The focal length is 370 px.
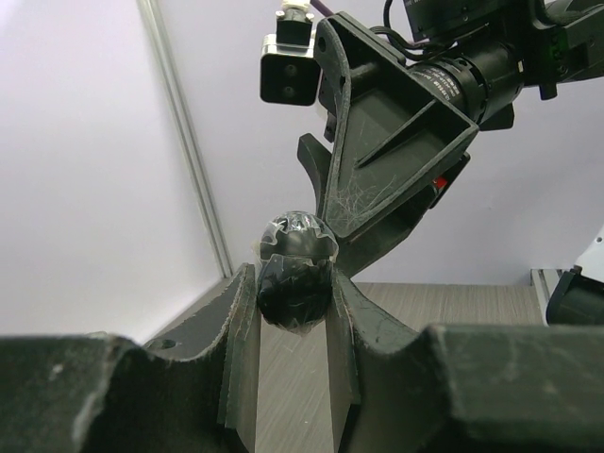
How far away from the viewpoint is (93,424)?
0.03m

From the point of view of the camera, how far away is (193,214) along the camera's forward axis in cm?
94.0

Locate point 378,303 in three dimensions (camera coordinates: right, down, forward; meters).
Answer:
(0.146, 0.144, 0.713)

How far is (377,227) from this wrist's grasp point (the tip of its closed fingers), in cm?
9.0

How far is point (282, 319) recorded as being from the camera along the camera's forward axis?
0.12m

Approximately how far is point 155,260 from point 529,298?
29.45 inches

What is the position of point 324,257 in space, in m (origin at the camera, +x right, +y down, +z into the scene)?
(0.007, 0.010, 0.129)

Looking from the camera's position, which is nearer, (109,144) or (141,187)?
(109,144)

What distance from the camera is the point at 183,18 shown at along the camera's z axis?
2.637 feet

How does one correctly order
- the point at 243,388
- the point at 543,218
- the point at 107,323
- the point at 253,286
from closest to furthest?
the point at 243,388
the point at 253,286
the point at 543,218
the point at 107,323

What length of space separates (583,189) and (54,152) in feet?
2.99

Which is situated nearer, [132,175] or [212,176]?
[132,175]

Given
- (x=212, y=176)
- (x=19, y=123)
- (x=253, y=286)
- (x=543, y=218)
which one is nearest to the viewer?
(x=253, y=286)

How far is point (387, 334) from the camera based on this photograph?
0.256 ft

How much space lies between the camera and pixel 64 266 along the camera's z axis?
0.65 m

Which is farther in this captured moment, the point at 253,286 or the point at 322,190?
the point at 322,190

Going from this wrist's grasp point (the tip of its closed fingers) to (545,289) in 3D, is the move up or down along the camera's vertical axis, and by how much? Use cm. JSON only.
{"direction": "down", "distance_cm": 8.8}

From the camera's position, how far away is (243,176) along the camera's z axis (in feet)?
2.93

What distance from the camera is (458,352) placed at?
3.3 centimetres

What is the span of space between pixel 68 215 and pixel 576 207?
89.2cm

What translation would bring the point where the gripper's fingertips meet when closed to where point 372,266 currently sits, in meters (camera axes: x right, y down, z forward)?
(0.157, 0.066, 0.673)

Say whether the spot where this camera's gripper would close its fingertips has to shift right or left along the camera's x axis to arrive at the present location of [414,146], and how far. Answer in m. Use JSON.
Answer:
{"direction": "right", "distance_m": 0.055}

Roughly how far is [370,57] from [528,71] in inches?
5.61

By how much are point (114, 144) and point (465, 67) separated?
0.71 metres

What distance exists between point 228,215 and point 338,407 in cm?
89.4

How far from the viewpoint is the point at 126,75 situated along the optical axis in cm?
77.4

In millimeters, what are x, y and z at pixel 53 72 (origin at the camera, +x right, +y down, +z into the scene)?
(-436, -273, 640)
